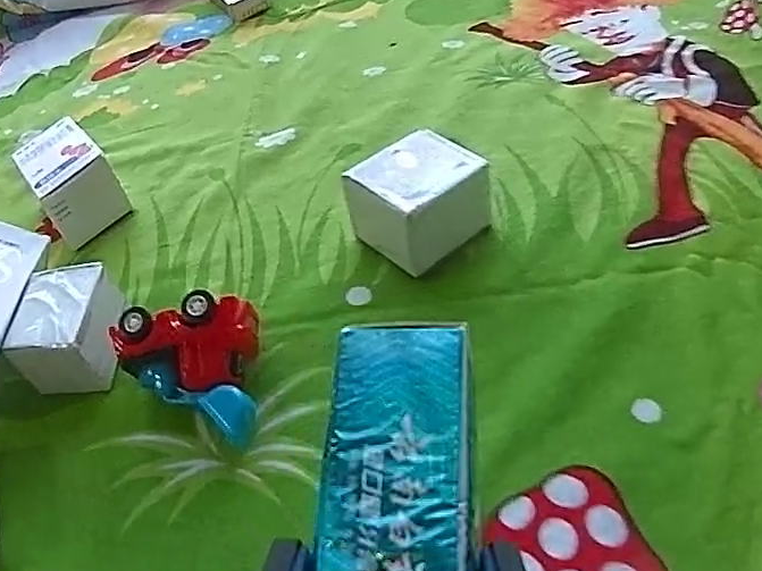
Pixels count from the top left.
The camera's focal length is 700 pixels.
Move the small cream box at pixel (60, 164), not the camera: which way, horizontally, gets it centred in the image?
Right
In camera terms, the target is the small cream box at pixel (60, 164): what left/right, up/down and forward/back move should the red toy car at pixel (212, 333) make to get there? I need it in cm.
Left by 10.4 cm / up by 9.2 cm / forward by 6.8 cm
Which way across the photo must the white cube box at pixel (420, 200) be dragged so that it reaches the red toy car at pixel (212, 333)? Answer right or left.
Left
Is the white cube box at pixel (420, 200) wider than a width of 8 cm? Answer yes or no.
No
Which direction in the image, down or up, should the white cube box at pixel (420, 200) be moved toward the red toy car at pixel (212, 333)?
Down
